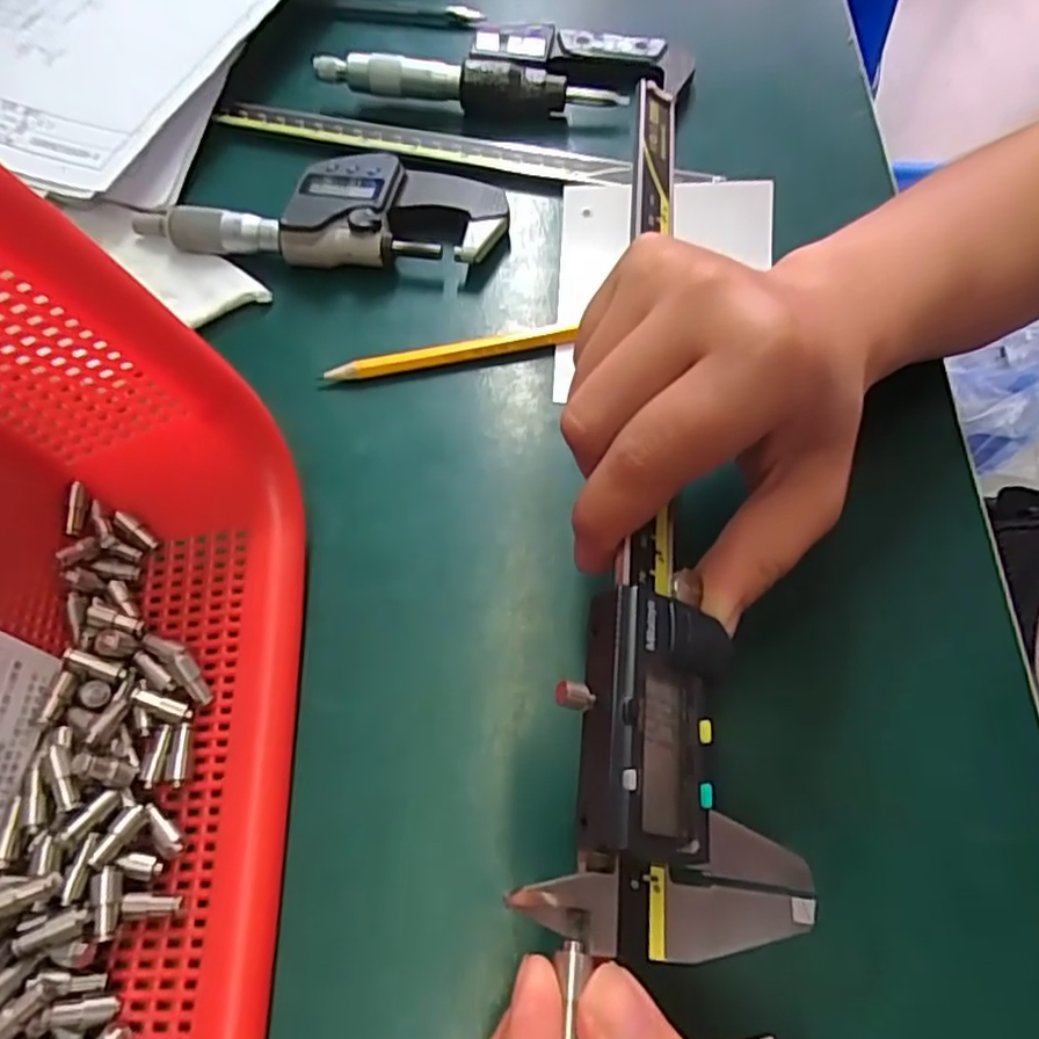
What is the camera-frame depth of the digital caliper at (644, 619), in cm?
20.9
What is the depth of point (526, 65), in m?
0.352
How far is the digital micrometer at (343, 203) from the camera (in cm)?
31.9
